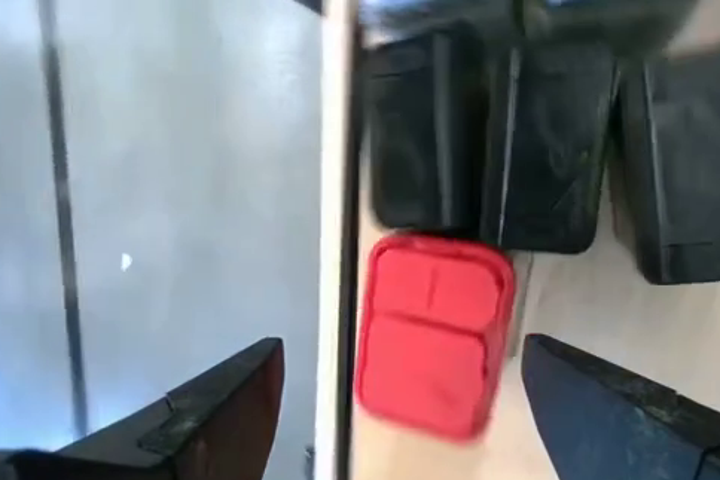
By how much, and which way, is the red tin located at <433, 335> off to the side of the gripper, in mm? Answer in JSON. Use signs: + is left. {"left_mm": -11}
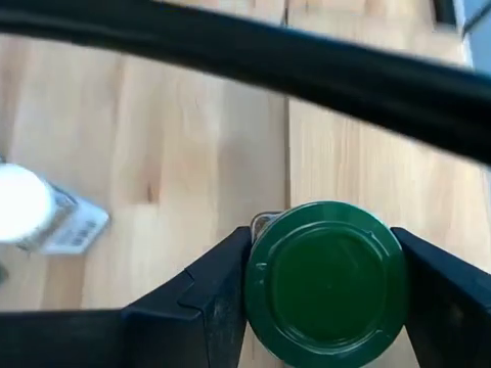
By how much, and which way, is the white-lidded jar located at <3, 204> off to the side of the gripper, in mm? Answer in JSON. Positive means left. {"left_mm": 175}
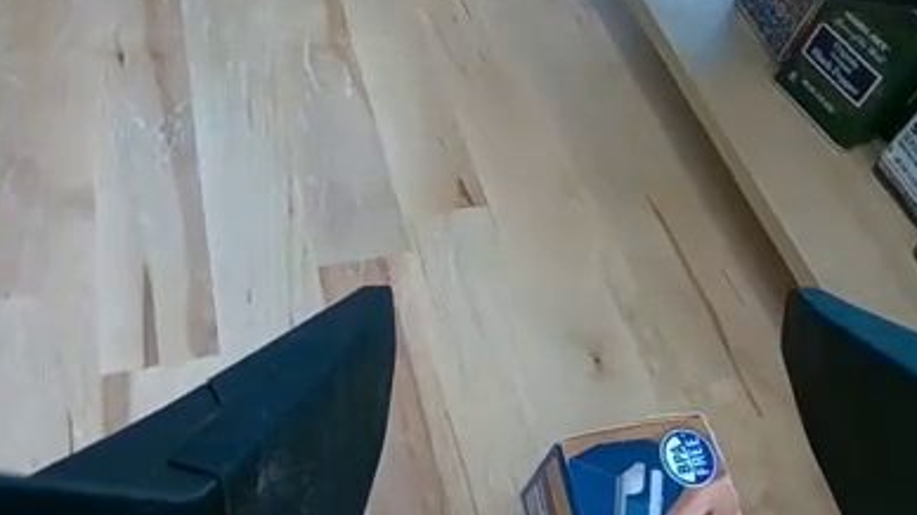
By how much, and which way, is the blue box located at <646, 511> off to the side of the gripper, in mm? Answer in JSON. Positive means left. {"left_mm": -29}
